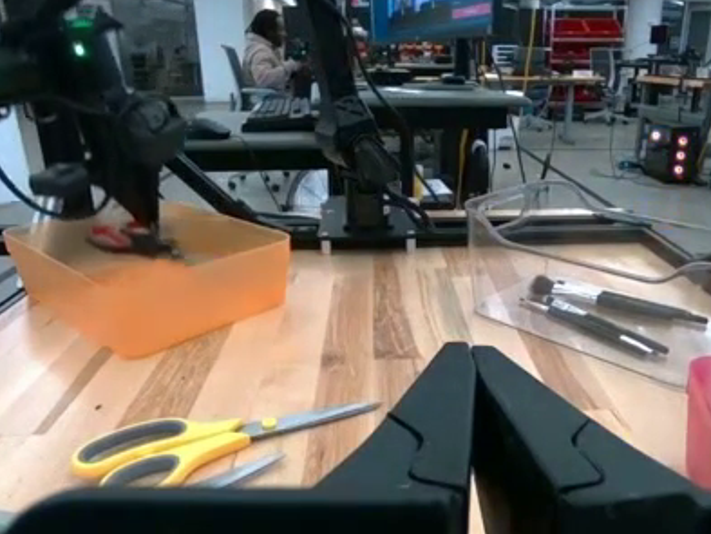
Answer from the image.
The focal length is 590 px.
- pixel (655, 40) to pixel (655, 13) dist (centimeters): 20
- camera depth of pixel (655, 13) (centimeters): 433
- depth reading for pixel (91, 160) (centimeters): 61
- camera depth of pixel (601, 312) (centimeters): 54
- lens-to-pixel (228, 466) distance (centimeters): 37
